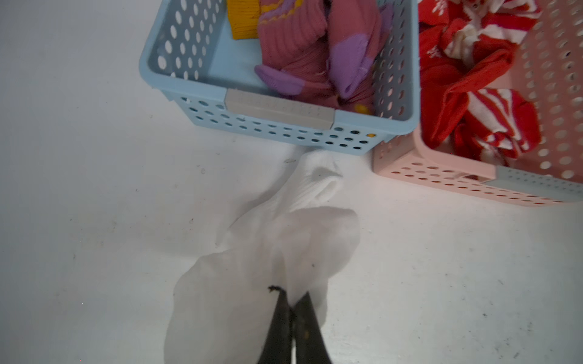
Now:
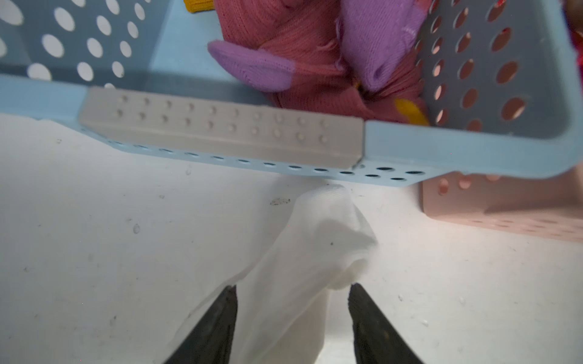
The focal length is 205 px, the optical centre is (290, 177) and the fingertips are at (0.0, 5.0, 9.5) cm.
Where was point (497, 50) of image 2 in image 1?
[400, 83]
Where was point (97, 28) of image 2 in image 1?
[191, 52]
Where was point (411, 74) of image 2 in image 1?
[365, 92]
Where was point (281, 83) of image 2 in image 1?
[295, 91]
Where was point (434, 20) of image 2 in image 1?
[381, 63]
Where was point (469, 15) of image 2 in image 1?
[394, 63]
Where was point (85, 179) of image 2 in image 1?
[171, 140]
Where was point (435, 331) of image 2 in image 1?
[374, 235]
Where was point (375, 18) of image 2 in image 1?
[345, 62]
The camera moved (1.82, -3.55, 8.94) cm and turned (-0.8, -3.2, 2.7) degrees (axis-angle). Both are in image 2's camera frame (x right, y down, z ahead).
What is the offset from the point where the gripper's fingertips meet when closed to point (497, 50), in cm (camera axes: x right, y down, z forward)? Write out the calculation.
Same point in image 1: (400, 83)
Lens distortion: small
Without the rotation = (400, 83) rotated by (0.8, 3.2, -2.7) degrees = (411, 71)
Shift in x = 411 − 497 = -86 px
Pixels from centre = 411 − 290 = 121 px
Depth = (focal length × move right − pixels from centre × move ahead) / shift = (205 × 1.82 − 121 × 8.94) / (-86) = (373.1 − 1081.74) / (-86) = -708.64 / (-86) = 8.2 cm
Right of the camera ≈ 8.4 cm
Down from the camera ≈ -4.8 cm
Offset = (right, down, depth) − fingertips = (8.4, -4.8, 8.2) − (0.0, 5.0, 9.5) = (8.4, -9.8, -1.3) cm
Is that point where the fingertips would close? no
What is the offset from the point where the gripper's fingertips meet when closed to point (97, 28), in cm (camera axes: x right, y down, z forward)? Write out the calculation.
Same point in image 1: (191, 52)
Lens distortion: small
Without the rotation = (191, 52) rotated by (0.8, 3.2, -2.7) degrees = (198, 56)
Shift in x = 198 − 97 = 101 px
Pixels from centre = 198 − 290 = -92 px
Depth = (focal length × move right − pixels from centre × move ahead) / shift = (205 × 1.82 − (-92) × 8.94) / 101 = (373.1 − (-822.48)) / 101 = 1195.58 / 101 = 11.8 cm
Right of the camera ≈ -11.1 cm
Down from the camera ≈ -8.0 cm
Offset = (right, down, depth) − fingertips = (-11.1, -8.0, 11.8) − (0.0, 5.0, 9.5) = (-11.1, -13.0, 2.3) cm
Is that point where the fingertips would close? no
